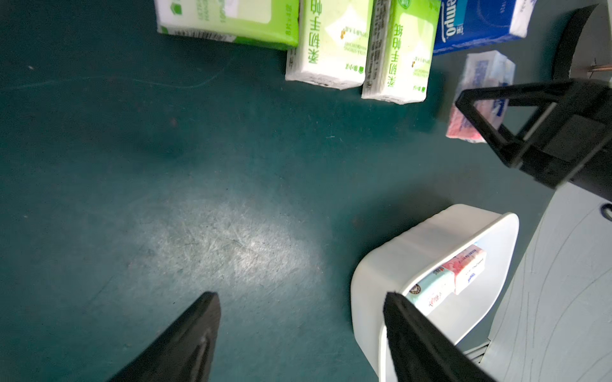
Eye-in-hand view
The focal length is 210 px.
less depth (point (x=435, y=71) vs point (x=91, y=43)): point (x=91, y=43)
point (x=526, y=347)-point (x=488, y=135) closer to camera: point (x=488, y=135)
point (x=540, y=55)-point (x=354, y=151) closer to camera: point (x=354, y=151)
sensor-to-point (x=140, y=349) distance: 16.0 centimetres
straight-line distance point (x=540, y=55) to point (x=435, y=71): 23.2 centimetres
